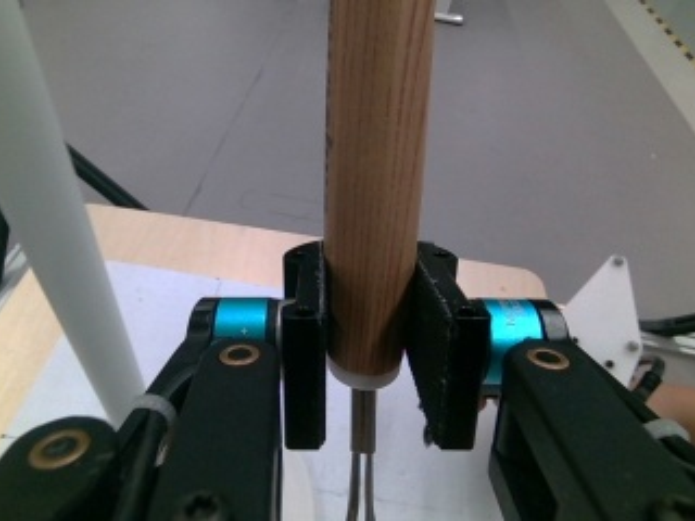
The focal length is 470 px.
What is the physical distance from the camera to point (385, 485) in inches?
15.45

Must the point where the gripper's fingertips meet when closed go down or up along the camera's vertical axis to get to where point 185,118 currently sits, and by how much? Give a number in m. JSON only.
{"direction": "up", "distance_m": 0.523}

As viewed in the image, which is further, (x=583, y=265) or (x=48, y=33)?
(x=48, y=33)

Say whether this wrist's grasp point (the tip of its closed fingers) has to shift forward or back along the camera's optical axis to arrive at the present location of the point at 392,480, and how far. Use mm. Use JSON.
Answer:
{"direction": "forward", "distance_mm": 282}

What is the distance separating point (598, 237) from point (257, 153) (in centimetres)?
118.6

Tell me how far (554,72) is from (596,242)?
48.77 inches

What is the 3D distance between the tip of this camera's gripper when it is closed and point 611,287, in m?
0.25

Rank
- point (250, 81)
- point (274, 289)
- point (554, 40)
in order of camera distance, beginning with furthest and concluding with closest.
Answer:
point (554, 40) > point (250, 81) > point (274, 289)

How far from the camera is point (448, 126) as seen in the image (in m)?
1.94

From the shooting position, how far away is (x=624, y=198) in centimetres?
178.7

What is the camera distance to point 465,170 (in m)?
1.76

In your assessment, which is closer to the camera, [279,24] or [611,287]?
[611,287]

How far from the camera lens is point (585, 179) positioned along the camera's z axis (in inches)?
72.25

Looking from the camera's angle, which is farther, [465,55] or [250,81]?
[465,55]

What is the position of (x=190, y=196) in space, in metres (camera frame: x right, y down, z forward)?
(-0.482, -0.196, 1.417)

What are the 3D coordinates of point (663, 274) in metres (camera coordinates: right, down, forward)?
(1.000, 0.045, 1.542)

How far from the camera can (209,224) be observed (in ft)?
1.84

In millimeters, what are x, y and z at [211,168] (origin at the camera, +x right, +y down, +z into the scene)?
(-445, -302, 1521)

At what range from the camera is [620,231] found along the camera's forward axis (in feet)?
5.45

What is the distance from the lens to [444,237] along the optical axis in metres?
1.50

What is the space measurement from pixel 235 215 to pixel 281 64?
0.98 metres

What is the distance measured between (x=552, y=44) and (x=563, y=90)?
21.37 inches

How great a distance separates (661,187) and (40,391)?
2.13 m

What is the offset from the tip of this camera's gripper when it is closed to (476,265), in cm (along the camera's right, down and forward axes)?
(15.3, -0.1, 46.8)

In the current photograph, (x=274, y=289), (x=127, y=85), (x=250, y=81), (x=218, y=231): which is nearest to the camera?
(x=274, y=289)

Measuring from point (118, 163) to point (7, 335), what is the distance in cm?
117.7

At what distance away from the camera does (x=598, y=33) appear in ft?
9.48
